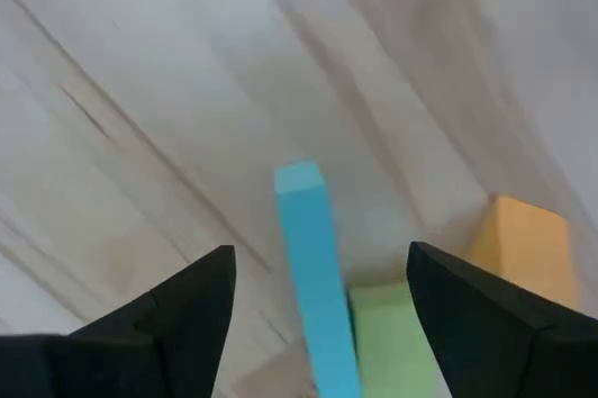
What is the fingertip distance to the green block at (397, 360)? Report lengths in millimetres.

72 millimetres

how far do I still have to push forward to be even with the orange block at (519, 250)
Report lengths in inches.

0.9 inches

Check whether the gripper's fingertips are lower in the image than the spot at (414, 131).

yes

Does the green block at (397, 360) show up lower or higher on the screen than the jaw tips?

lower

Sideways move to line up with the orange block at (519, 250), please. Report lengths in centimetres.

right by 7.4 centimetres

